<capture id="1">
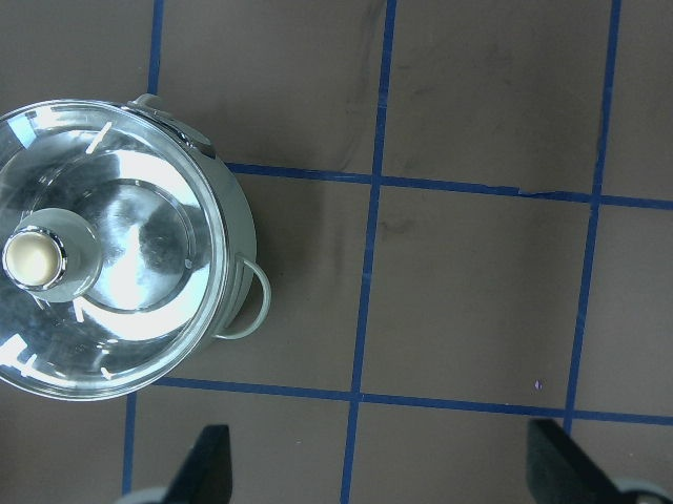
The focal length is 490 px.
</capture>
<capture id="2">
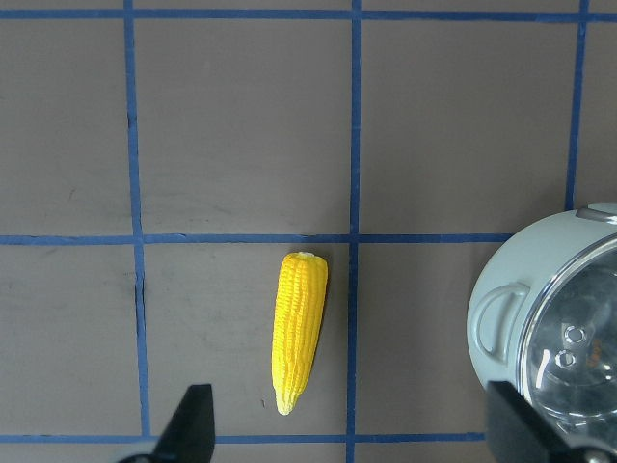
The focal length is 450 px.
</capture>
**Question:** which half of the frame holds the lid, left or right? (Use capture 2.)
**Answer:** right

